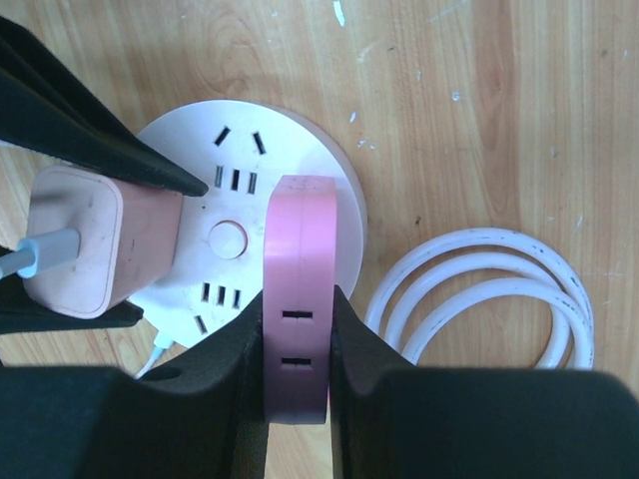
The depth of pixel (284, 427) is 232 millimeters.
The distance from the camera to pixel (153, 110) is 178 millimeters.
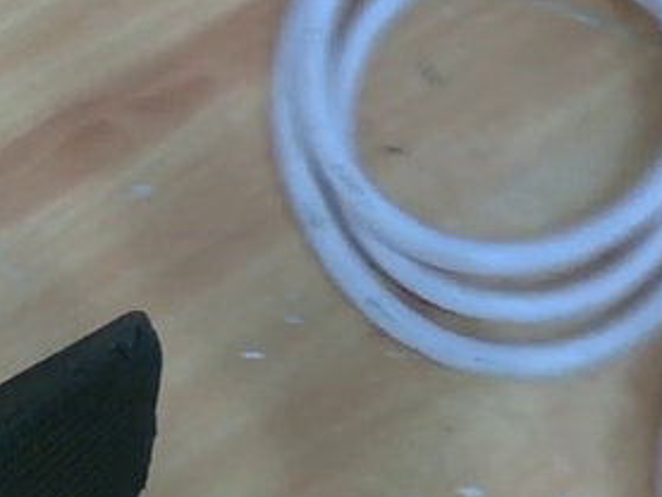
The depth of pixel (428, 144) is 219 millimeters.
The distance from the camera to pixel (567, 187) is 222 millimeters.
